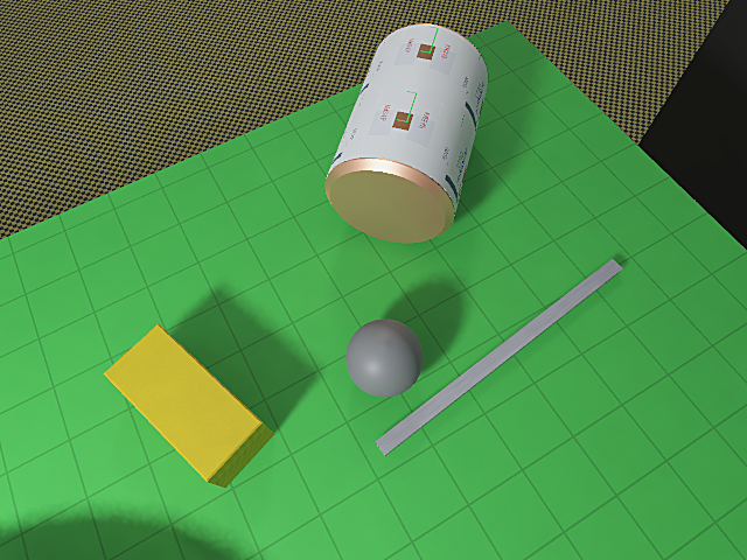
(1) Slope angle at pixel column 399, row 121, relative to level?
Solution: 1°.
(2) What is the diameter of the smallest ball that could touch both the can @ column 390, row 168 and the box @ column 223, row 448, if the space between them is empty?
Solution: 11.1 centimeters.
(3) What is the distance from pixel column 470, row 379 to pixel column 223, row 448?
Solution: 12.8 centimeters.
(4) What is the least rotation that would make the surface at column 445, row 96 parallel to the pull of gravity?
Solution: 62°.
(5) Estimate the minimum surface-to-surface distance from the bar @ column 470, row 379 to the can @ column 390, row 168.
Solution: 6.9 centimeters.
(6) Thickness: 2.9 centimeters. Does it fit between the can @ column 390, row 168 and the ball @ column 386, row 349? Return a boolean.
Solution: True
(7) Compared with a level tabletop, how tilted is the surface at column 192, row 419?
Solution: 0°.
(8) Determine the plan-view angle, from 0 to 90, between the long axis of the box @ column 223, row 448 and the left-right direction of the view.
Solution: 41°.
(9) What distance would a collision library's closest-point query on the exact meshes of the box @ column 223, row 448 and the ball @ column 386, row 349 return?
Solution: 4.7 centimeters.
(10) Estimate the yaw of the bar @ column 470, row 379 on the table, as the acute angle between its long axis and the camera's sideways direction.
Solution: 37°.
